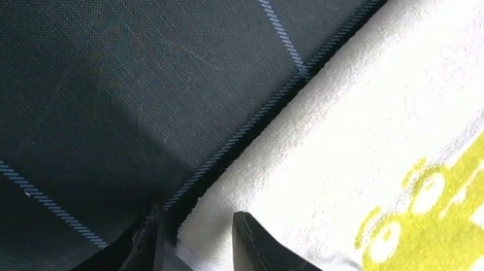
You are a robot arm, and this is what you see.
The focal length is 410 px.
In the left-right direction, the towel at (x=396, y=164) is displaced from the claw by 98 mm to the right.
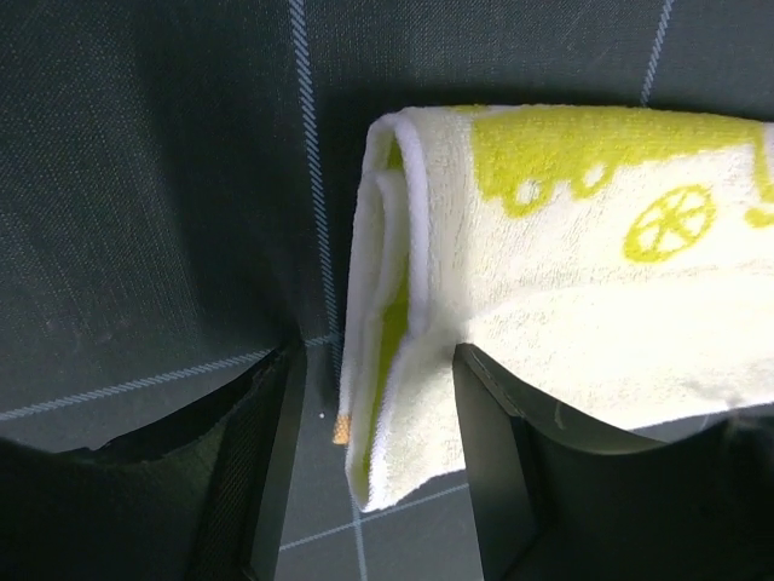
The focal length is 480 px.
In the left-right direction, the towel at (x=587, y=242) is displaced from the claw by 63 mm to the right.
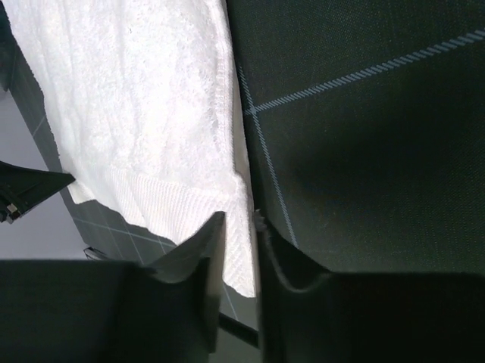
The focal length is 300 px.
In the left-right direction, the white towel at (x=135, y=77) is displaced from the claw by 76 mm to the left.
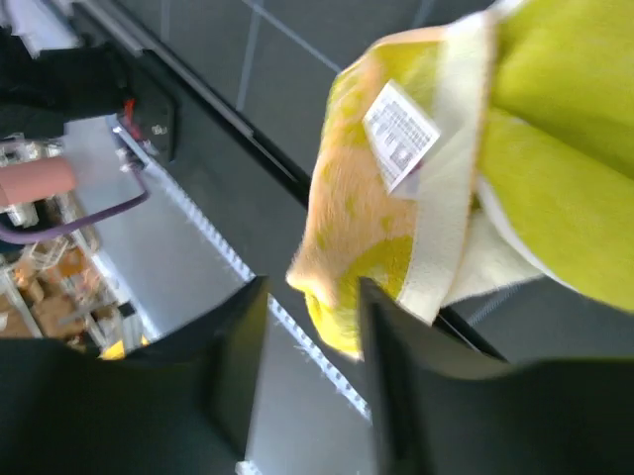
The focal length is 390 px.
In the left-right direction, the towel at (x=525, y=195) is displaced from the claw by 80 mm to the right.
